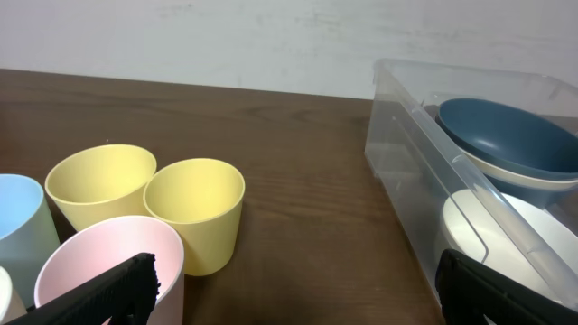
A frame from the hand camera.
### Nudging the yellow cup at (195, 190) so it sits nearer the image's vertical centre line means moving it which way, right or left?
Right.

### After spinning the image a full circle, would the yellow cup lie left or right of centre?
Left.

